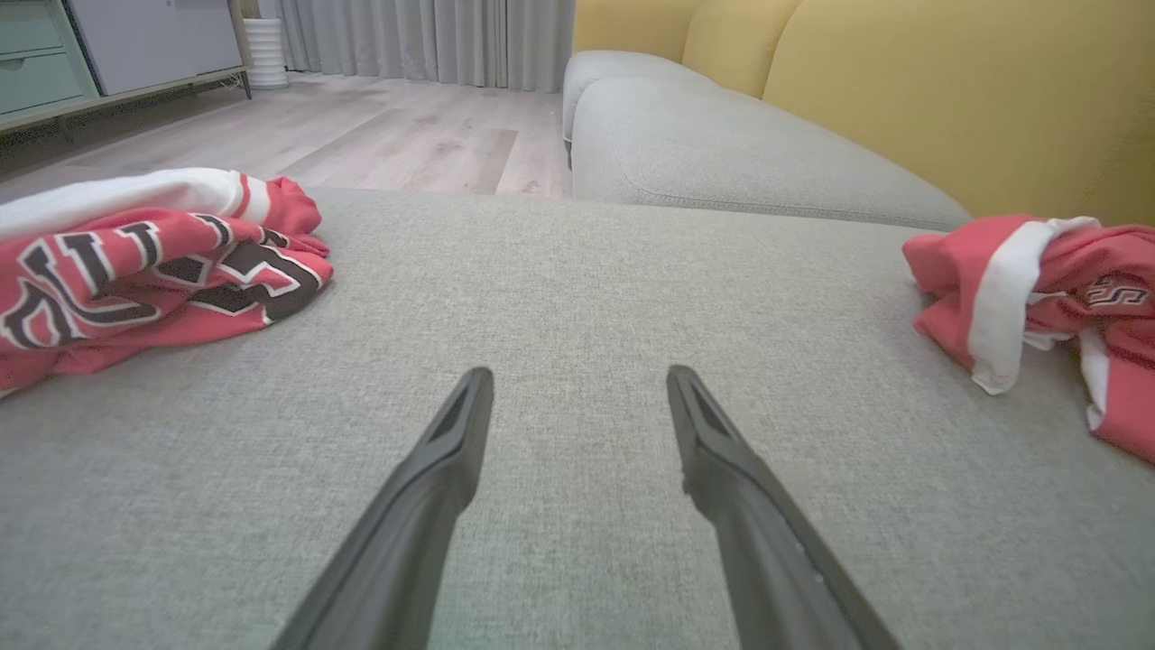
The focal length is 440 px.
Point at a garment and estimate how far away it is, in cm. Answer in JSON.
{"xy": [166, 258], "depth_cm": 17.3}
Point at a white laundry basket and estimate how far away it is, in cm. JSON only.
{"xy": [263, 28], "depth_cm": 235.6}
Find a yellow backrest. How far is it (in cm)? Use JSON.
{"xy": [993, 91], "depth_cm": 66.4}
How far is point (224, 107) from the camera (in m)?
2.101
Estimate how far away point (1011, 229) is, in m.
0.196
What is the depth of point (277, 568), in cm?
13.0
